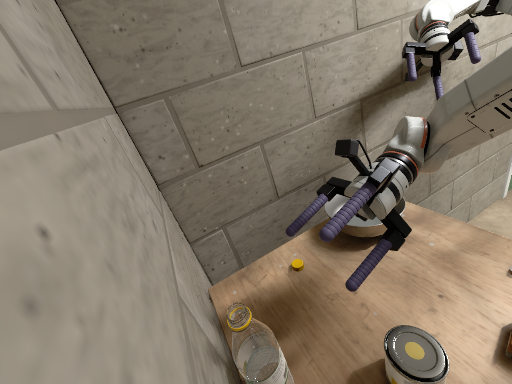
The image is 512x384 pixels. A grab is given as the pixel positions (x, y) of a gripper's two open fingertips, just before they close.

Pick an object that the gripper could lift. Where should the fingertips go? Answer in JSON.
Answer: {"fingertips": [[287, 269], [308, 264]]}

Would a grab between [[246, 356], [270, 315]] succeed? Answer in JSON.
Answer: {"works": false, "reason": "slips"}

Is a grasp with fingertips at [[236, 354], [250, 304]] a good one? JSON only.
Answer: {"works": true}

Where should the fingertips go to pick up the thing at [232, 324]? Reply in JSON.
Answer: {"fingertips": [[225, 340], [261, 314]]}

